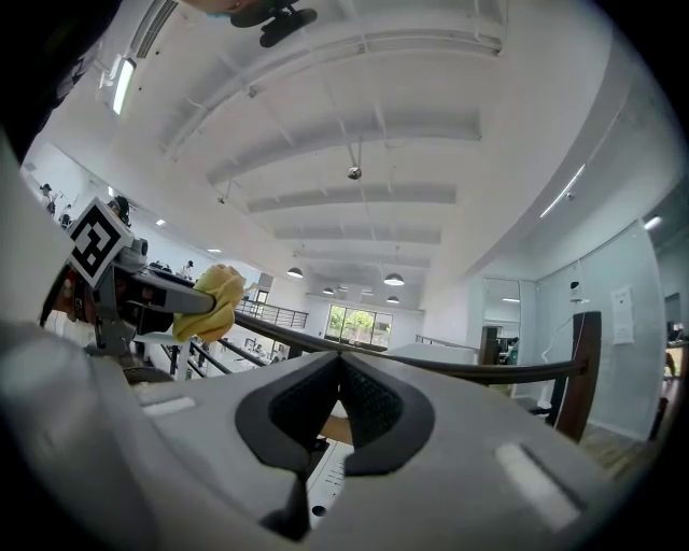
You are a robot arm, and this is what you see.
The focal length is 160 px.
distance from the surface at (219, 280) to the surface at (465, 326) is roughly 3686 mm
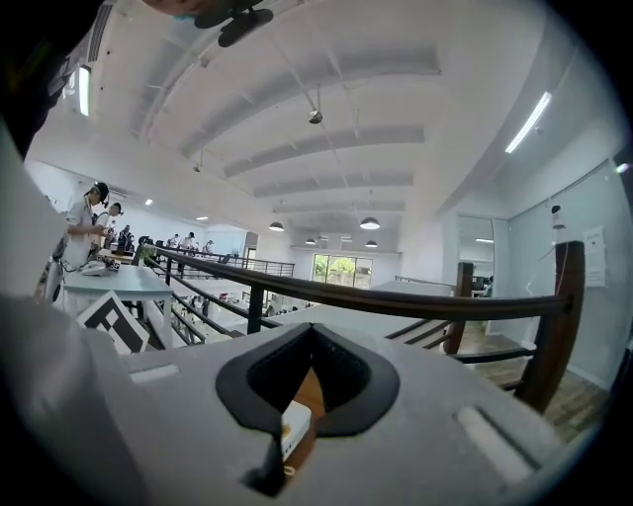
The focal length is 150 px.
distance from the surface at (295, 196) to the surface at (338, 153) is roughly 2461 mm
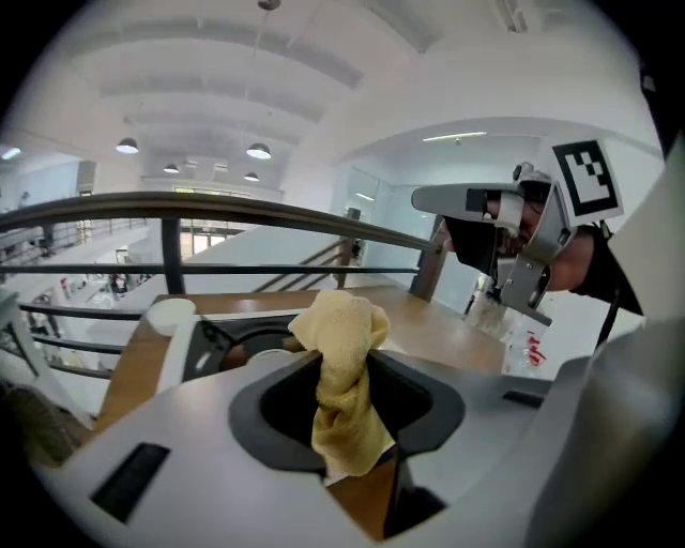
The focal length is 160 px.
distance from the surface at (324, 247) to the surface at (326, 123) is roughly 3061 mm
